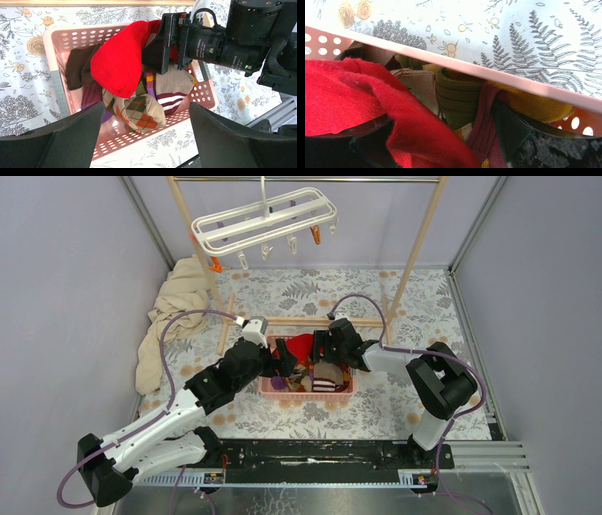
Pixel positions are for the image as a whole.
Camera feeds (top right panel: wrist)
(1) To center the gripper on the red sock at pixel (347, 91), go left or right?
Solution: left
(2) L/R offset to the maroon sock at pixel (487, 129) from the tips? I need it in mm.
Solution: 31 right
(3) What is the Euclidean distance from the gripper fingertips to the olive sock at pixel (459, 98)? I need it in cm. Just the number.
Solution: 1.2
